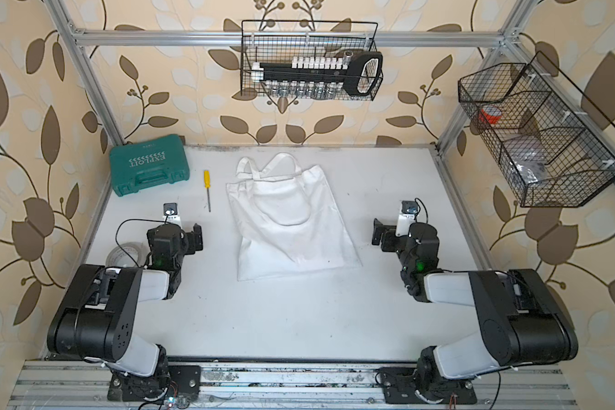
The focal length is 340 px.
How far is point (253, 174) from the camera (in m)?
1.118
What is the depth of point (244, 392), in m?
0.745
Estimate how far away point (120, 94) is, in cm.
109.5
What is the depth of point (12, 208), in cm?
74.1
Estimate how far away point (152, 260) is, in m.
0.743
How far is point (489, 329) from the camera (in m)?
0.483
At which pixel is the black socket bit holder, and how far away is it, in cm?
(358, 73), 85.8 cm
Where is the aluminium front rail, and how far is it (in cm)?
(225, 389), 75.5 cm
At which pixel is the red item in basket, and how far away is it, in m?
(490, 113), 0.887 m
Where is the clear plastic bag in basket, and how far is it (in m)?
(532, 161), 0.755 m
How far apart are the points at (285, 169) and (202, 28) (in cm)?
50.5
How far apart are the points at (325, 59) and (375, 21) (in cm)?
21.6
